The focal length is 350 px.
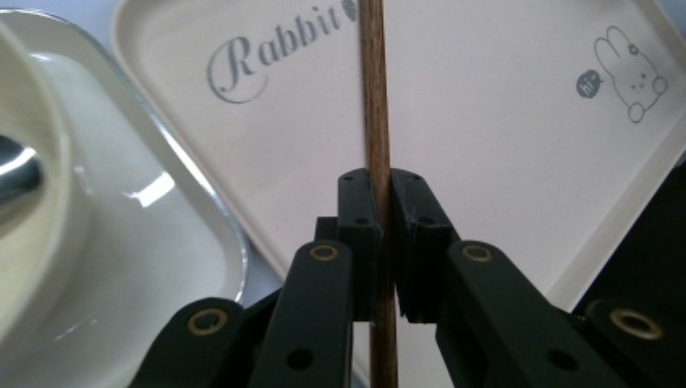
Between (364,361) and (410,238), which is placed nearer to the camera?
(410,238)

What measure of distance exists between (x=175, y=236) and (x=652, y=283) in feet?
0.941

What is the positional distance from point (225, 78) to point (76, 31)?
0.199 ft

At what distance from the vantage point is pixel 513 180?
8.72 inches

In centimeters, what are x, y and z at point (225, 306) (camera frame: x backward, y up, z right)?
(-6.2, -2.0, -2.1)

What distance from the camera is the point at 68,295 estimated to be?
13.5 centimetres

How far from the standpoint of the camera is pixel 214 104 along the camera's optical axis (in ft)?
0.554

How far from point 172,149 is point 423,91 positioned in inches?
5.62

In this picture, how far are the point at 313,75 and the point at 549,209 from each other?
0.171 m

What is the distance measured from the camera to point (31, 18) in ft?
0.467

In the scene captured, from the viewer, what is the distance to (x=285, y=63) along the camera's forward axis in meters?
0.185

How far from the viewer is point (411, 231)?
3.06 inches

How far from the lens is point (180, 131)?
160 millimetres

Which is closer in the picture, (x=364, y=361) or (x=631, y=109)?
(x=364, y=361)

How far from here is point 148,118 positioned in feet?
0.502

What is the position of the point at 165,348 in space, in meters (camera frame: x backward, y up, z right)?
(-0.053, -0.024, -0.027)

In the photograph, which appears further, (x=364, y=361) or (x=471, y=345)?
(x=364, y=361)
